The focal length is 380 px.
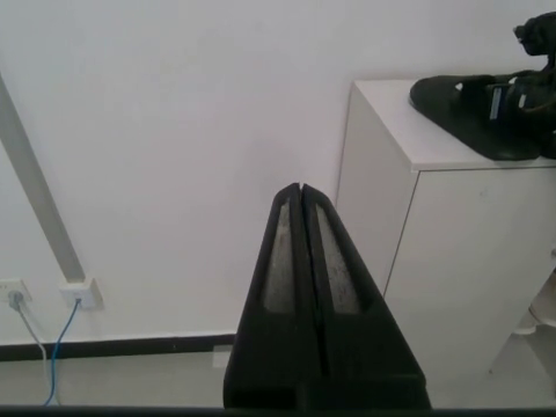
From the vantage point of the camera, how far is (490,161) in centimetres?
37.6

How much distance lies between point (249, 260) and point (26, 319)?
1.729 ft

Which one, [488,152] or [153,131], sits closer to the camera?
[488,152]

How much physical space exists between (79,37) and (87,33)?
0.52 inches

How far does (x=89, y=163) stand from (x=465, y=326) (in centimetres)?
63.2

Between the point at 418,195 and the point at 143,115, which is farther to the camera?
the point at 143,115

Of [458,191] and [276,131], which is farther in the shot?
[276,131]

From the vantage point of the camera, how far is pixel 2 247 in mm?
701

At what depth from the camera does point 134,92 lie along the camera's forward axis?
21.64 inches

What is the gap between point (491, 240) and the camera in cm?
44.6

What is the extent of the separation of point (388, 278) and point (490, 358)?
1.088 ft

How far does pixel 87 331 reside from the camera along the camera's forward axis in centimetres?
86.8

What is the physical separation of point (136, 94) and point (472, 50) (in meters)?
0.499

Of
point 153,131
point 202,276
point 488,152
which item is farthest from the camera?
point 202,276

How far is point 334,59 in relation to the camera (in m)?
0.554

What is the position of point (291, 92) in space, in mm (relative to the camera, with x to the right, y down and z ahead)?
(19, -175, 576)

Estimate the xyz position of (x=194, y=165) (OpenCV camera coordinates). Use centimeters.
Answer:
(-14.0, -7.2, 63.2)

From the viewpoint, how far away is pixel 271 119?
599 mm

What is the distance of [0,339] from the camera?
865 mm

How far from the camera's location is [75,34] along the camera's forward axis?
1.637ft

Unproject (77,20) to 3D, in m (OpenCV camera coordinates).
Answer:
(-0.262, -0.245, 0.490)

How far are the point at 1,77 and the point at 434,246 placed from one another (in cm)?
61.4

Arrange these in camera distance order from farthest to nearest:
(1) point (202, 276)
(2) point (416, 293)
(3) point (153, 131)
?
(1) point (202, 276) > (3) point (153, 131) > (2) point (416, 293)
